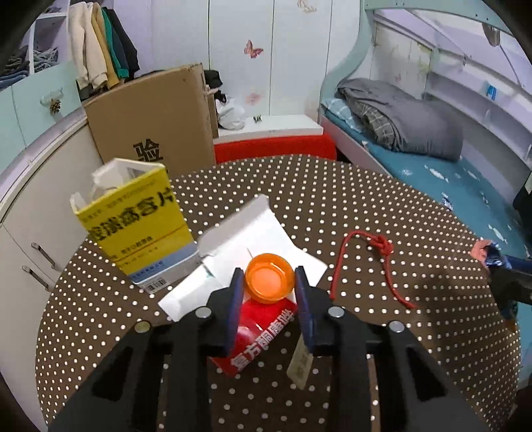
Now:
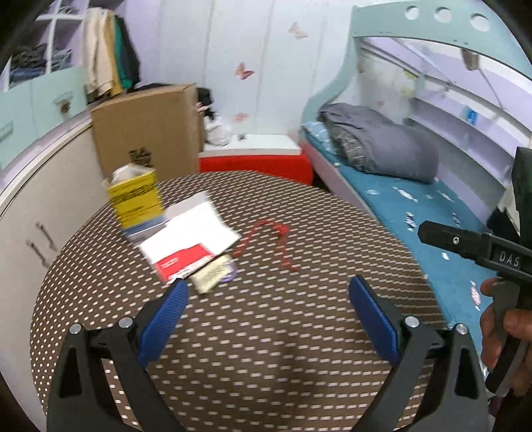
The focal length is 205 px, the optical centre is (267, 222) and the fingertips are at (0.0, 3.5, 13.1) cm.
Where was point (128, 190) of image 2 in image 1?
[123, 210]
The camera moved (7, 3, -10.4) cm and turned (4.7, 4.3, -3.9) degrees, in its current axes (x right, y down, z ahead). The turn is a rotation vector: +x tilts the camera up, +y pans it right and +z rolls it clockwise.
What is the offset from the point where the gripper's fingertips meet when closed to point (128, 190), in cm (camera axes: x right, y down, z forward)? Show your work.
Match in image 1: (123, 210)
Lens distortion: too large to triangulate
Estimated depth ≈ 18.2 cm
Right of the camera ≈ -15.0 cm
Down from the camera ≈ -3.4 cm
Offset = (right, down, depth) - fingertips = (-15.0, -3.4, 18.2) - (0.0, 3.5, 13.1) = (-15.0, -6.9, 5.1) cm
Would the fingertips close on that exact spot? no
